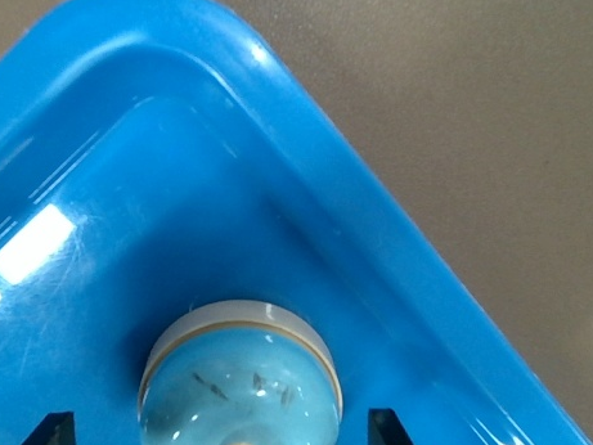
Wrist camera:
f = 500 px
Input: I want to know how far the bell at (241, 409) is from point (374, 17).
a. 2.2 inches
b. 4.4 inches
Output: b.
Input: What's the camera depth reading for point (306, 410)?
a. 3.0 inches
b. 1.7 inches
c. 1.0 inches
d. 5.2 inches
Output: d.
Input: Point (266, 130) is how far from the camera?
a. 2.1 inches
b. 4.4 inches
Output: b.
